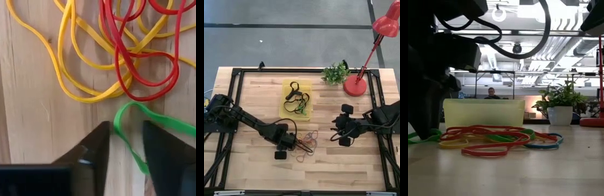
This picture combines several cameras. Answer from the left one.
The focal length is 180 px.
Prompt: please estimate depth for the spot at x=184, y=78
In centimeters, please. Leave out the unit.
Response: 9.4

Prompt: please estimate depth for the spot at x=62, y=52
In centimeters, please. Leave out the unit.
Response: 9.8

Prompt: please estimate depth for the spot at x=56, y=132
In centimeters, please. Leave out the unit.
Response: 10.8

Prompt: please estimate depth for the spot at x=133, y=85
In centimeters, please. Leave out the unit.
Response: 9.8

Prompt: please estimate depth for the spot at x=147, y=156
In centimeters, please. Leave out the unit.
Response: 9.2

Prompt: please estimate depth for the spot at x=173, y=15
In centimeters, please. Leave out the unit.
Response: 8.9

